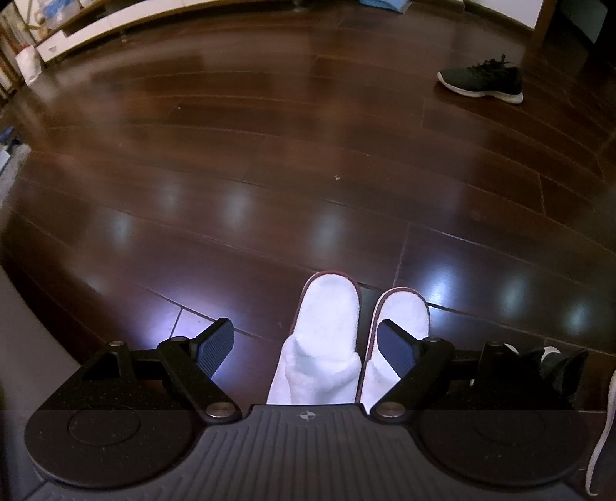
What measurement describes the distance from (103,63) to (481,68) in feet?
5.093

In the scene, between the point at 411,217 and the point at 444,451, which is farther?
the point at 411,217

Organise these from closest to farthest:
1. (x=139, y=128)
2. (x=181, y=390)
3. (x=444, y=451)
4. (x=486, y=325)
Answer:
(x=444, y=451) → (x=181, y=390) → (x=486, y=325) → (x=139, y=128)

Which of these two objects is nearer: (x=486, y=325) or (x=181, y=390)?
(x=181, y=390)

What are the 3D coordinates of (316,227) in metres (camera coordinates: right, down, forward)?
(0.012, -0.047, 0.448)

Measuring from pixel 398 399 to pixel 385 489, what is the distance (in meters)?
0.029

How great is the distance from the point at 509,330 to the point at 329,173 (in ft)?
1.324

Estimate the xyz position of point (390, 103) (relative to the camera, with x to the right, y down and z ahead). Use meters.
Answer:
(0.178, -0.336, 0.545)

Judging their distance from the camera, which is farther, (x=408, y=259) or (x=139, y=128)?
(x=139, y=128)

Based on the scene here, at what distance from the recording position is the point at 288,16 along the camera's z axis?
0.775 metres

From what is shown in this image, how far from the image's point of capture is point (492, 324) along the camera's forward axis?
36.6cm

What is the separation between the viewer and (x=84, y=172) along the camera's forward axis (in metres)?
0.568

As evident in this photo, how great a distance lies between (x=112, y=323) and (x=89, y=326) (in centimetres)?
6.8

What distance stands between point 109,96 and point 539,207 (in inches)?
50.39

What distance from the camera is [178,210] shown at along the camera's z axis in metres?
0.484

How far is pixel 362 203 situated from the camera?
456 millimetres

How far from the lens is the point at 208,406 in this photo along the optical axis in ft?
0.204

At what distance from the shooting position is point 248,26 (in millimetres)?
767

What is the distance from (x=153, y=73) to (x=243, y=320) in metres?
0.885

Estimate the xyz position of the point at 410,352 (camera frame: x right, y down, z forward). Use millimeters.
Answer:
(37, 34, 95)

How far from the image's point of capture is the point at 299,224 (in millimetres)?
452

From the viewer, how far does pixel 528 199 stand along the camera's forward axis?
1.439 feet

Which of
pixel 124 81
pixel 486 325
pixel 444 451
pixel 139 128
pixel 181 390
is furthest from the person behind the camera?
pixel 124 81
